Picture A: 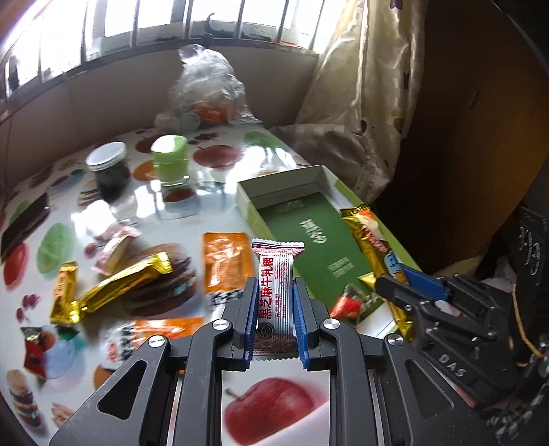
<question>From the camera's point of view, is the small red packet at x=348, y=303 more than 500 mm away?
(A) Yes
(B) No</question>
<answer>(B)</answer>
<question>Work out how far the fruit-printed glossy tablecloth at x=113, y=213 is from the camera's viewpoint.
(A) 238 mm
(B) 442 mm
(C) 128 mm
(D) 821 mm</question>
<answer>(A)</answer>
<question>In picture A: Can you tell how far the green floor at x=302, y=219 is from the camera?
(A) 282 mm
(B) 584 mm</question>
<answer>(A)</answer>
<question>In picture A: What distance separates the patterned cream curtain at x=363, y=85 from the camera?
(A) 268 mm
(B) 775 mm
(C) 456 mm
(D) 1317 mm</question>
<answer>(C)</answer>
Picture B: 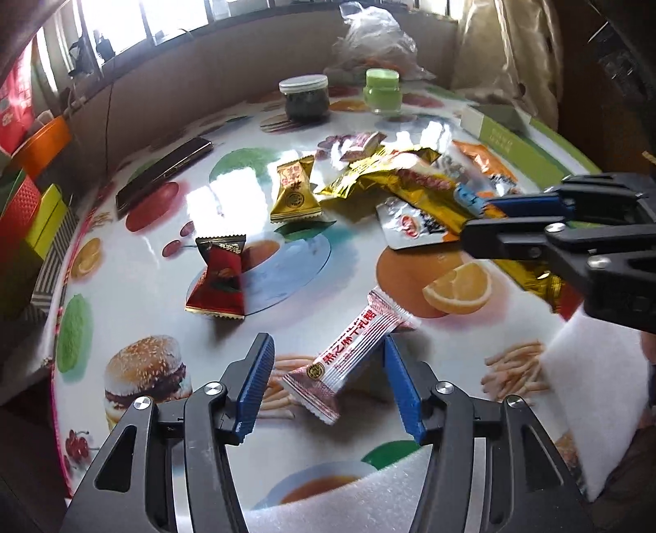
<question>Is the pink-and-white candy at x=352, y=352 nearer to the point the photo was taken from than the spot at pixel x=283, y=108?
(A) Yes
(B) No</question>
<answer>(A)</answer>
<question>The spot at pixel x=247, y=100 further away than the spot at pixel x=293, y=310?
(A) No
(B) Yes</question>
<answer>(B)</answer>
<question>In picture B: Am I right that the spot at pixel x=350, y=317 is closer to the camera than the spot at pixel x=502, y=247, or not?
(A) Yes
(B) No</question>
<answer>(B)</answer>
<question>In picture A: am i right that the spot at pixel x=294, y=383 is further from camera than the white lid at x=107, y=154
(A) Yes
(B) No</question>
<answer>(B)</answer>
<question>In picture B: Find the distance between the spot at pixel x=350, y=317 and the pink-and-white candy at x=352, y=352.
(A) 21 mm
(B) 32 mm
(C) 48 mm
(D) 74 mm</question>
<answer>(B)</answer>
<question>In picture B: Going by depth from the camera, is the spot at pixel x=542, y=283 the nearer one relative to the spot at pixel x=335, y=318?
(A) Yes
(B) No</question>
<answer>(A)</answer>
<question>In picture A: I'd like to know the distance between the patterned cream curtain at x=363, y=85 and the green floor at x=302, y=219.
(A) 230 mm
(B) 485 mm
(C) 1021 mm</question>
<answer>(B)</answer>
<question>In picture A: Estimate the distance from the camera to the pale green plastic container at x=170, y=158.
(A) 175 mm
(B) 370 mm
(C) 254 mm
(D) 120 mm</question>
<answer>(C)</answer>
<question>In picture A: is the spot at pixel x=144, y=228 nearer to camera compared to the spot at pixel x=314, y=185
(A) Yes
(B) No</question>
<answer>(A)</answer>
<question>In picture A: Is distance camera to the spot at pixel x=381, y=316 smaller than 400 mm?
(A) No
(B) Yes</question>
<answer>(B)</answer>
